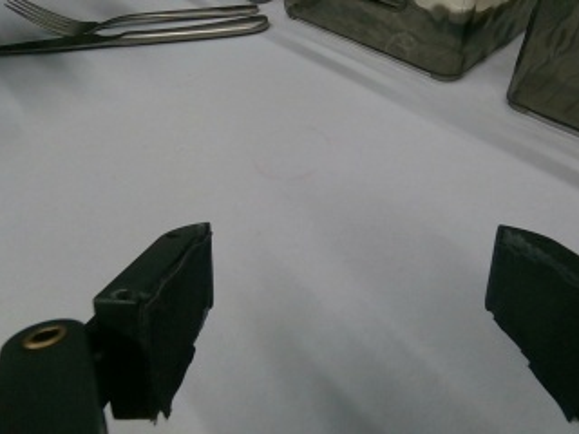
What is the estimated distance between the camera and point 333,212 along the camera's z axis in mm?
169

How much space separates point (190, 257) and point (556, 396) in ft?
0.25

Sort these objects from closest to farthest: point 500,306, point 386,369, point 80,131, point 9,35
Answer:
point 500,306, point 386,369, point 80,131, point 9,35

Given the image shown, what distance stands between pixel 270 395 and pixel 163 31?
0.27 m

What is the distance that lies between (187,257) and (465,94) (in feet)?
0.61

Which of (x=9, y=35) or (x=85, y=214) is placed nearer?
(x=85, y=214)

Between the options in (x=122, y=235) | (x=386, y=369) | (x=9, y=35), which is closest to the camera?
(x=386, y=369)

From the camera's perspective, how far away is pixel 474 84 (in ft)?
0.69

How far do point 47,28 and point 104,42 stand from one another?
6.4 centimetres

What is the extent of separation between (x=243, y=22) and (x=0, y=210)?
197mm

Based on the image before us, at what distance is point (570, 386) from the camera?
67mm

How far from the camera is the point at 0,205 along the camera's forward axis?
0.677ft

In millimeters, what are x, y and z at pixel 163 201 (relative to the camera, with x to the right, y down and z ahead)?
(-59, -7, 190)

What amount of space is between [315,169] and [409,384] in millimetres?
103

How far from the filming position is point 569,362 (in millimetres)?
68

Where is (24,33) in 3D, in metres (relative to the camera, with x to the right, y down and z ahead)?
(-0.222, -0.154, 0.340)

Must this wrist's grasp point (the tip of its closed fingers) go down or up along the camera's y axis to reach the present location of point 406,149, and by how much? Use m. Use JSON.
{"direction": "up", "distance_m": 0.039}

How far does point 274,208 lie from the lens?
0.18m

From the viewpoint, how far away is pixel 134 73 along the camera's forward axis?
0.27 m

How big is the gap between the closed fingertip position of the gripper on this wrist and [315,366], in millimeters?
47

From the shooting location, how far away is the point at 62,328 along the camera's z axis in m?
0.06

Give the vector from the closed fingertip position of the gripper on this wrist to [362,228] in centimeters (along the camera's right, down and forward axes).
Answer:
(1.5, -0.2, 4.9)

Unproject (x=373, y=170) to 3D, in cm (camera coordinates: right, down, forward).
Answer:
(3.9, -2.1, 18.1)

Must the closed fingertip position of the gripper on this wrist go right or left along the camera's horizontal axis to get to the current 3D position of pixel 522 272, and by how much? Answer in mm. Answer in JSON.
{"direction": "right", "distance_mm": 35}

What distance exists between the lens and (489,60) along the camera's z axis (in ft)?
0.73

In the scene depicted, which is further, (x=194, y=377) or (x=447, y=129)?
(x=447, y=129)
